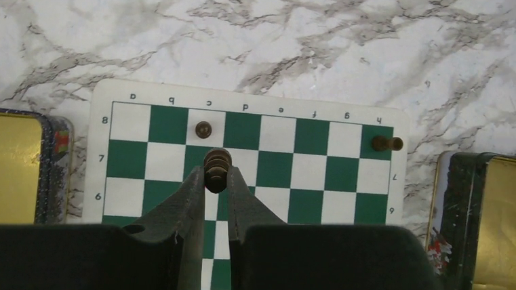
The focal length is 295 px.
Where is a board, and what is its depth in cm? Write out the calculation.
Pixel: (166, 123)
Endpoints: (87, 149), (402, 179)
Apparent size = √((402 − 87)² + (179 − 149)²) = 316 px
Real size ≈ 33.2 cm
Depth = focal length × real size ÷ apparent size = 295 × 33.2 ÷ 316 = 31.0 cm
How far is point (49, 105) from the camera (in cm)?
27.9
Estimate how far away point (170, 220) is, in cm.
8.0
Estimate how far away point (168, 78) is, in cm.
29.3
